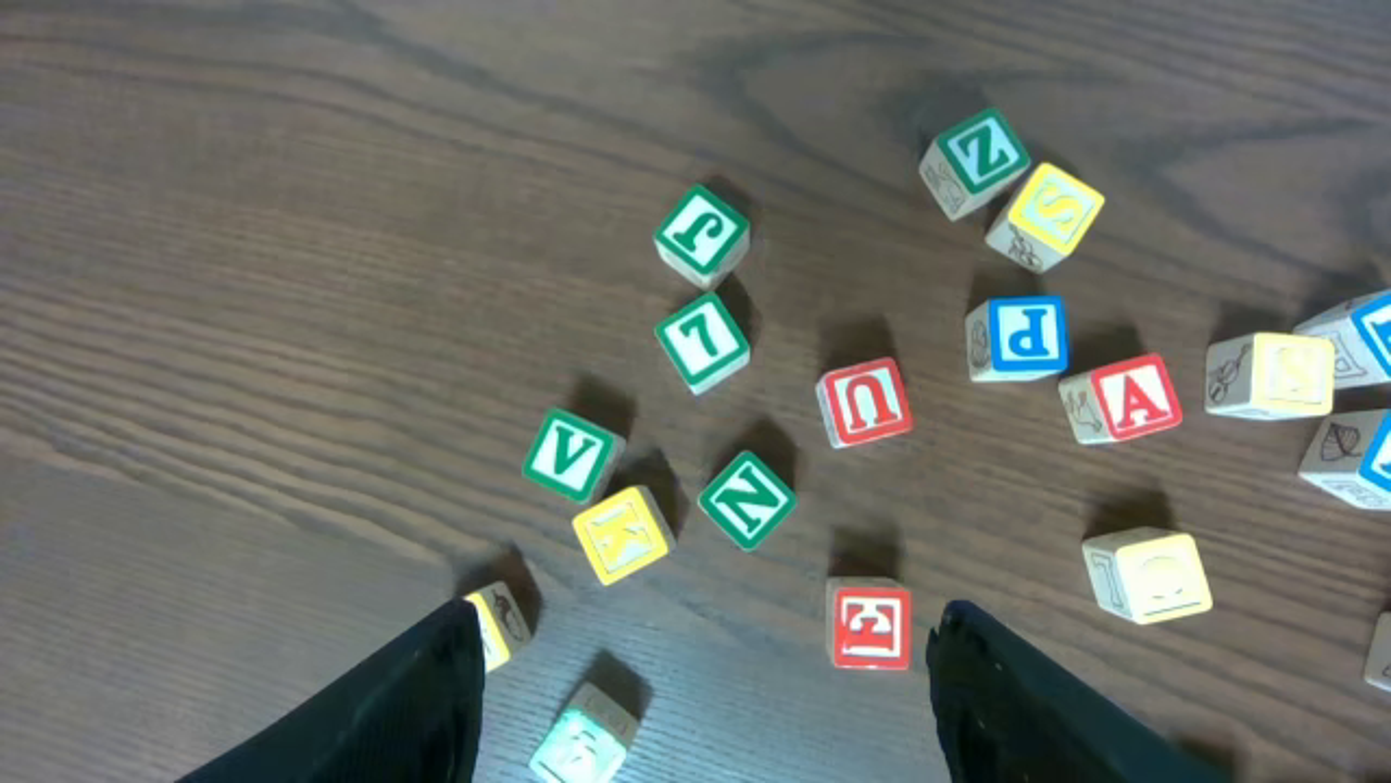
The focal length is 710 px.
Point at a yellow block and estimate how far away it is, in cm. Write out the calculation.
Pixel: (620, 529)
Edges: (585, 554), (660, 514)
Size in pixels = √((660 - 585)² + (554 - 514)²) = 85 px
Real size ≈ 3.4 cm
Depth = focal length × real size / size in pixels = 710 × 3.4 / 85 = 28.4 cm
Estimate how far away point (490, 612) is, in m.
0.28
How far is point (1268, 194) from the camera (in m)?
0.31
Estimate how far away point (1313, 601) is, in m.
0.29
